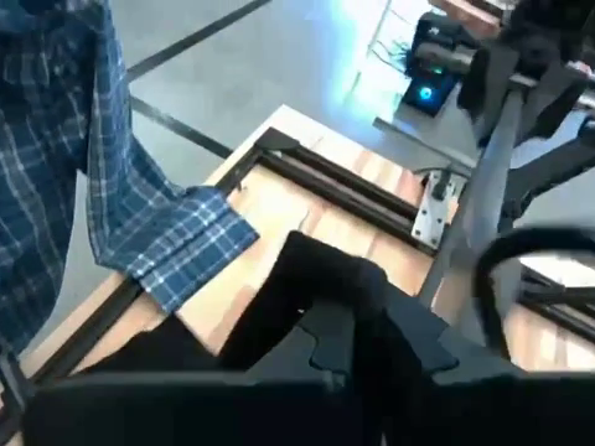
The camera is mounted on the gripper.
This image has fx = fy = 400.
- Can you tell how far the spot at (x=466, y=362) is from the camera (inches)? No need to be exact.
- About 2 in
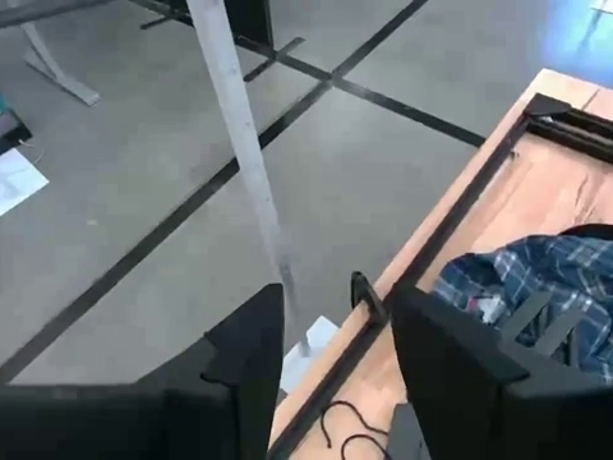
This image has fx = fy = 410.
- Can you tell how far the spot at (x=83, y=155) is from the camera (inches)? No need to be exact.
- About 73 in
